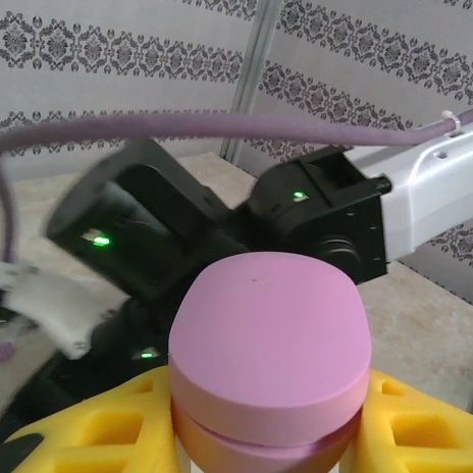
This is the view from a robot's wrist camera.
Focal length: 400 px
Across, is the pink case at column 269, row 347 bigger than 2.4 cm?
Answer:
Yes.
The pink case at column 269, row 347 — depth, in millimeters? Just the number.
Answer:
71
